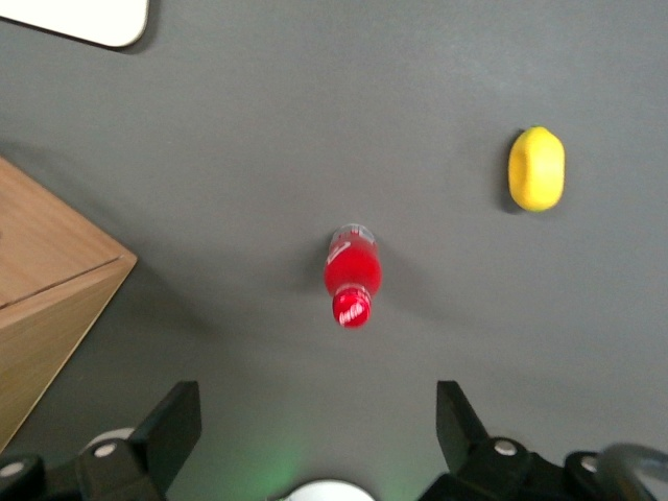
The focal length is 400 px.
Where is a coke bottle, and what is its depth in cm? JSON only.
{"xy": [353, 273], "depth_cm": 32.2}
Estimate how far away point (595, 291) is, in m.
0.472
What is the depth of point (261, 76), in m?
0.419
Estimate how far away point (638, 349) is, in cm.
49.0
